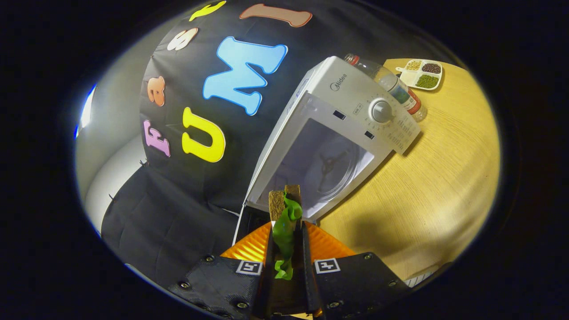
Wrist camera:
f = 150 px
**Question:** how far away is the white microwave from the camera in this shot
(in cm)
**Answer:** 17.1 cm

